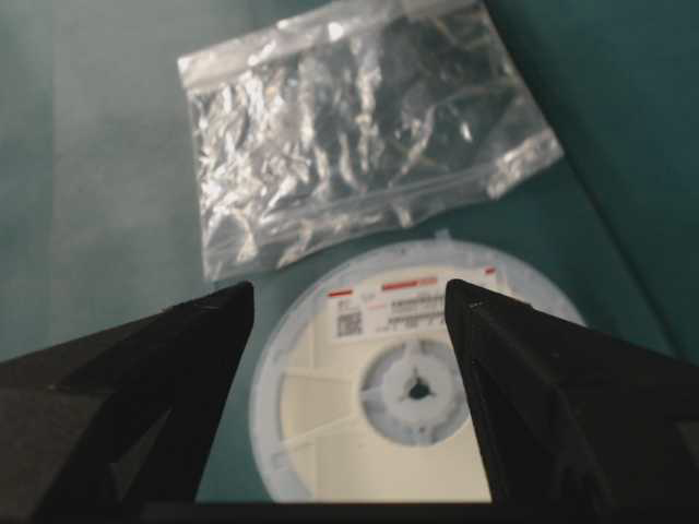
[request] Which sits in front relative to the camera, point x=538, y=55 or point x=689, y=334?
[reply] Point x=689, y=334.
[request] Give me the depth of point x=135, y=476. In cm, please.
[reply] 11.9 centimeters.
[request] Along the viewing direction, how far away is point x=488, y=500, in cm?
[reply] 32.5 centimeters.
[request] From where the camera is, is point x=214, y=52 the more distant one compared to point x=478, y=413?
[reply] Yes.
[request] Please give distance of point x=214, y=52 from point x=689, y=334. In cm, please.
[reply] 37.0 centimeters.
